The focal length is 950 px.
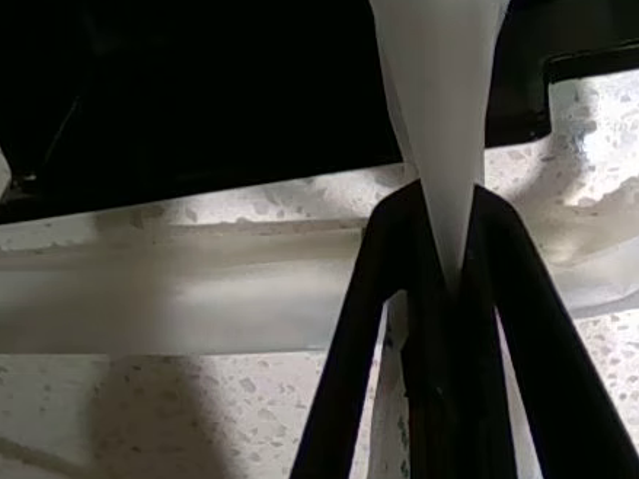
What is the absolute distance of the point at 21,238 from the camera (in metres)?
0.227

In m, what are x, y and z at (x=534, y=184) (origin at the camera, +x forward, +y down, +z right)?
(0.209, -0.012, 0.048)

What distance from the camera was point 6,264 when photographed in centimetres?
23.0

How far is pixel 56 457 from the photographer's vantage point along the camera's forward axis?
27.8 centimetres

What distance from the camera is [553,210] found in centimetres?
21.2

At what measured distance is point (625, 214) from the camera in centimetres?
21.1

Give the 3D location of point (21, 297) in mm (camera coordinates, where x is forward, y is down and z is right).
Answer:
(230, 14, -71)

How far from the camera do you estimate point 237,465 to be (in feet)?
0.908

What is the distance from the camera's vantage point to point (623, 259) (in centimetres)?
21.7

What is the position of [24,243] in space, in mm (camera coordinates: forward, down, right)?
(228, 1, -69)

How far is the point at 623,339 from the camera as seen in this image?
0.239 metres

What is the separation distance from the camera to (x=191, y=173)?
0.477 feet

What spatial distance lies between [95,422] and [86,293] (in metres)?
0.052
